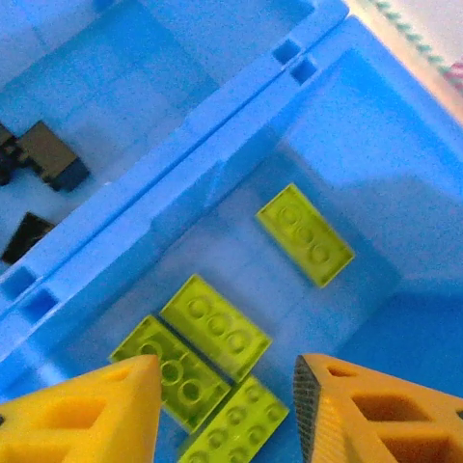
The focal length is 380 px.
(1) If the green lego at <194, 390> were nudged slightly to the left from the camera's view, would the green lego at <194, 390> and the lime-green lego at <290, 217> end up further apart or closer together?
Solution: Further apart.
(2) A mislabeled point sits on the lime-green lego at <290, 217> although it was supposed to mark the green lego at <194, 390>. Is the mistake an offset to the right or left?
Solution: Right.
(3) After rotating the image 180 degrees, would the lime-green lego at <290, 217> be shown higher than the green lego at <194, 390>?
Solution: No.
(4) If you convert top-origin pixel y to y-up coordinates using y' = height - y, which has the smaller y', the lime-green lego at <290, 217> or the green lego at <194, 390>?
Solution: The green lego.
